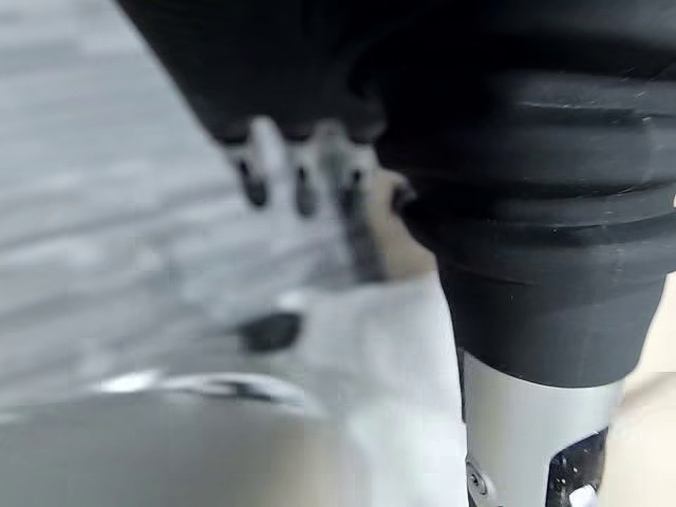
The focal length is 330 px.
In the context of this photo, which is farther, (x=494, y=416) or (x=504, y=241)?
(x=494, y=416)

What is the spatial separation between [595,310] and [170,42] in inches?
4.30

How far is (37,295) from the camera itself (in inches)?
21.32

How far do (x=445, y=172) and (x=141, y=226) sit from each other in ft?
2.069

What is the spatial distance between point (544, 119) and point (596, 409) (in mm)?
77

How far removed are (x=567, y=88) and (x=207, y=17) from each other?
7.2 cm

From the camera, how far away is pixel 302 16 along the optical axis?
0.234 ft

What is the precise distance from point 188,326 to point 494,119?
24.16 inches

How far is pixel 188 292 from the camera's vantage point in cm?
58.4

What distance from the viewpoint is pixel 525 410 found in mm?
93

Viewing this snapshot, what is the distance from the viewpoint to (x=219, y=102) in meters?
0.079

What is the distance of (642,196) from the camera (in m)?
0.064

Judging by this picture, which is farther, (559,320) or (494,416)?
(494,416)

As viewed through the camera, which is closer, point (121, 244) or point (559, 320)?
point (559, 320)

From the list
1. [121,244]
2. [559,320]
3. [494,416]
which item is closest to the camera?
[559,320]

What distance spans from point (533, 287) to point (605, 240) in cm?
1.6

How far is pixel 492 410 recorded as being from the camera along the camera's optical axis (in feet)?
0.327

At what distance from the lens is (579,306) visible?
0.075 meters

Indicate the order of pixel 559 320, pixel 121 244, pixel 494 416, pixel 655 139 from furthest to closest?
pixel 121 244, pixel 494 416, pixel 559 320, pixel 655 139

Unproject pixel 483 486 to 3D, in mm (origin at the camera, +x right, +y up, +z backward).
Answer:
(50, -78, -122)

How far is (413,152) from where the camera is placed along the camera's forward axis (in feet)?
0.237

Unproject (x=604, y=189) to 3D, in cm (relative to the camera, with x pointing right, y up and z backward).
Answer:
(4.9, 1.6, -6.2)

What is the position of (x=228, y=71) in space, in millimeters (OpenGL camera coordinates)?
(-26, 45, -74)
